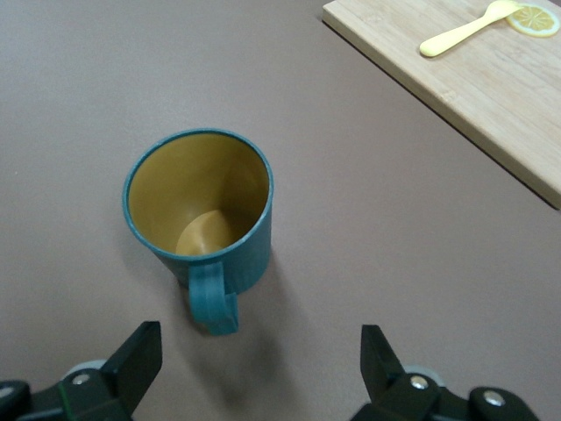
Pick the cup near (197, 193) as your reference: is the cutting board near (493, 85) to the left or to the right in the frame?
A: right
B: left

A

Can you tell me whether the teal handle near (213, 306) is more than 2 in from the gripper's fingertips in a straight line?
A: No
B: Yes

A

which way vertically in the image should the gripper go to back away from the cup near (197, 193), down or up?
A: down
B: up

A

